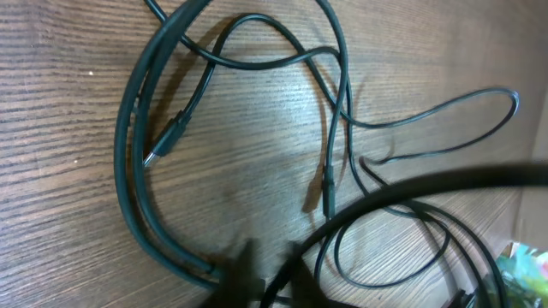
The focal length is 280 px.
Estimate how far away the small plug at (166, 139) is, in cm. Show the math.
Actual size ≈ 2.8 cm
Edge pixels: (148, 166), (186, 113)
Size in pixels = √((186 - 148)² + (166 - 113)²) = 65 px
Distance from the camera = focal length × actual size / size in pixels = 280 × 2.8 / 65 = 12.1 cm
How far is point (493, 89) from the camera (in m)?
0.40
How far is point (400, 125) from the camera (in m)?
0.25
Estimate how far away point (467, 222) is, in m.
0.45
